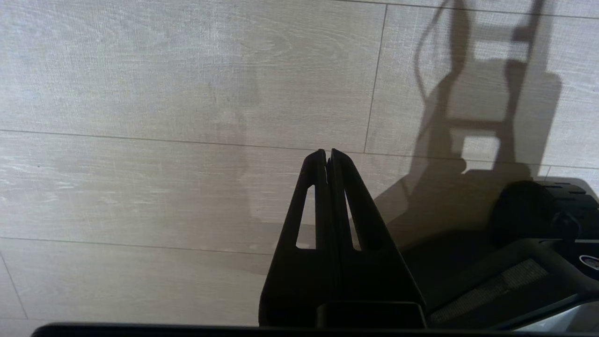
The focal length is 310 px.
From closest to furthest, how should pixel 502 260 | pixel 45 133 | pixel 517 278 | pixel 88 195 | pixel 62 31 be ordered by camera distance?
pixel 517 278 → pixel 502 260 → pixel 62 31 → pixel 45 133 → pixel 88 195

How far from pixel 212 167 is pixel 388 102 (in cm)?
27.3

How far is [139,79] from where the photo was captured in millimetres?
415

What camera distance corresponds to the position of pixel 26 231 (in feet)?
1.728

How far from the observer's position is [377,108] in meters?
0.425

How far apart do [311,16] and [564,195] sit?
0.385 m

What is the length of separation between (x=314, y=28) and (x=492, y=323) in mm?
370

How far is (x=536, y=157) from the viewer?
17.68 inches

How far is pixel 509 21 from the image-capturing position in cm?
37.7

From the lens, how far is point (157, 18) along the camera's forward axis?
1.260 feet

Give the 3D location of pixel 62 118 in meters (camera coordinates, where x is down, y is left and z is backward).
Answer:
(-0.077, 0.350, -0.440)

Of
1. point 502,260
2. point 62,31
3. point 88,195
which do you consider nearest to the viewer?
point 502,260

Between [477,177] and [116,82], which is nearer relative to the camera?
[116,82]

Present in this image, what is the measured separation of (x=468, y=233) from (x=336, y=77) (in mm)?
333

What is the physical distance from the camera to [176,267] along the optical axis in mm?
549

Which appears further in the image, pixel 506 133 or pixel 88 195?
pixel 88 195

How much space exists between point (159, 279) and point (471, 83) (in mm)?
605

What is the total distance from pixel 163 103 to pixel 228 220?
0.205 metres

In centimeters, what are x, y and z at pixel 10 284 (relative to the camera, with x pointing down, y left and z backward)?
(21.9, 55.9, -57.9)

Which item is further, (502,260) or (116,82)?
(116,82)

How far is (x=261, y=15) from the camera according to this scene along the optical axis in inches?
14.98

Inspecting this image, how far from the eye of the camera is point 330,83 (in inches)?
16.24

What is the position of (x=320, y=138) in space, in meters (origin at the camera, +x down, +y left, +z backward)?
(-0.047, -0.026, -0.444)
